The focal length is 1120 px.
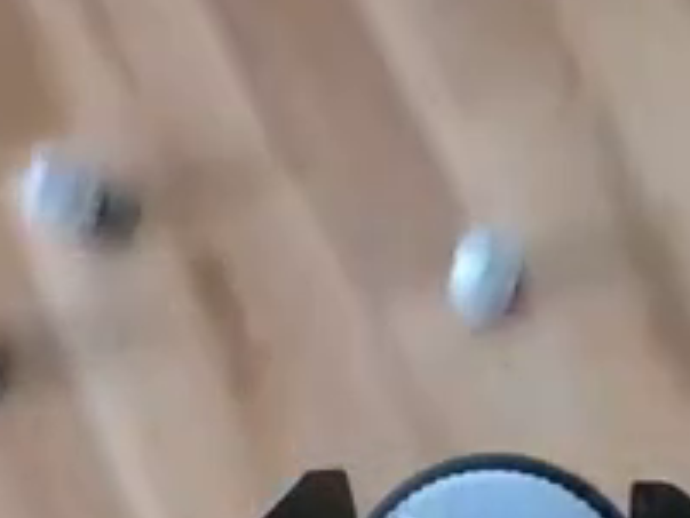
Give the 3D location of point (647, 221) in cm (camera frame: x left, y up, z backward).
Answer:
(-8.9, 1.1, -32.3)

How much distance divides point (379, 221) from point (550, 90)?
6.5 cm

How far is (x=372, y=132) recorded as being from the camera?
34.7 centimetres

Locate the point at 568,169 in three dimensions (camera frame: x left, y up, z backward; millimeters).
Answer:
(-67, 26, -331)

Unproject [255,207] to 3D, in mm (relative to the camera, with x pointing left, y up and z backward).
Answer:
(27, 15, -351)

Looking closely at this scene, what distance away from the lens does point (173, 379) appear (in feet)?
1.13

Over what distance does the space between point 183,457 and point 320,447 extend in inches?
1.69

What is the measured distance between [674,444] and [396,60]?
0.473 ft

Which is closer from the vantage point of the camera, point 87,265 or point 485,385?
point 485,385

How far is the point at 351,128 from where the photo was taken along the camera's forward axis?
34.9cm

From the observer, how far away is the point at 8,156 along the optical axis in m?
0.37

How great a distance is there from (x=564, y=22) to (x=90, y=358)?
0.588 ft

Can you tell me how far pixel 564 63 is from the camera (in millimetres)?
338

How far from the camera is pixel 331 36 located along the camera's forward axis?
0.36 m

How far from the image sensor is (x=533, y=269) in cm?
32.7

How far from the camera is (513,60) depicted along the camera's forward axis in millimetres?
342

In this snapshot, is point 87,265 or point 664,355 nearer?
point 664,355

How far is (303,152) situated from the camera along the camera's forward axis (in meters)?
0.35

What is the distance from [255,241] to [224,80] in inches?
2.12

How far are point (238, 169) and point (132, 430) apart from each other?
8.7 cm
